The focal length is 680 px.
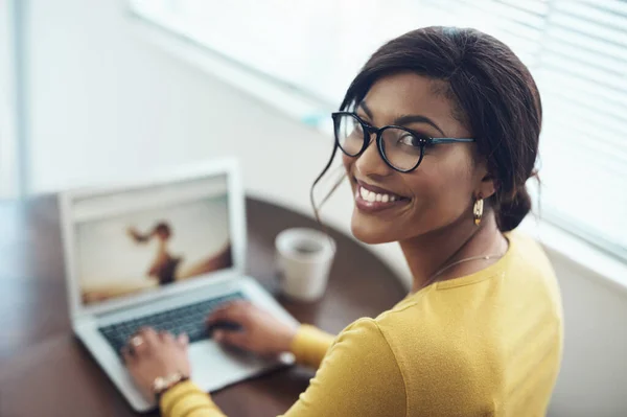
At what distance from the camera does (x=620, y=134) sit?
1157 mm

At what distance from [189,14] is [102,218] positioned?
1140 millimetres

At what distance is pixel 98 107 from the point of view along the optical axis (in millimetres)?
2412

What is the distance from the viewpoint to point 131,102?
7.55 feet

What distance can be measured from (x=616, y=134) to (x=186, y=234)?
78cm

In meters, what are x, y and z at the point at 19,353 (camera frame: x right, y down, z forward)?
(-0.46, 0.23, 1.06)

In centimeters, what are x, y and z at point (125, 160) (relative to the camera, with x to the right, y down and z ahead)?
(-67, -17, 242)

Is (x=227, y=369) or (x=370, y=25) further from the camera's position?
(x=370, y=25)

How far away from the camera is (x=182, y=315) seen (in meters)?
1.20

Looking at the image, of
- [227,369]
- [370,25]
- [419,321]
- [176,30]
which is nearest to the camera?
[419,321]

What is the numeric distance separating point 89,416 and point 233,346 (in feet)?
0.87

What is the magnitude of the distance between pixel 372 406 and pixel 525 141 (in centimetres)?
36

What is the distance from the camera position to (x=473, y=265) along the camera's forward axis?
88 centimetres

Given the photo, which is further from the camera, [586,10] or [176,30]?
[176,30]

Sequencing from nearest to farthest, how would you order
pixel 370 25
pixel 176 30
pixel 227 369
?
pixel 227 369, pixel 370 25, pixel 176 30

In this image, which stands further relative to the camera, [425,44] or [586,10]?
[586,10]

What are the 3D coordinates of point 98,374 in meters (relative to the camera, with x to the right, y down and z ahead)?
(-0.33, 0.26, 1.04)

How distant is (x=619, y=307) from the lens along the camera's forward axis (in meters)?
1.11

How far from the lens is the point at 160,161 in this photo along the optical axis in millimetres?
2271

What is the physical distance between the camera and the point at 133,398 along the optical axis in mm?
993

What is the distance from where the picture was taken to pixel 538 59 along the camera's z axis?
1.24m

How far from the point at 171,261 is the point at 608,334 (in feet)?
2.52
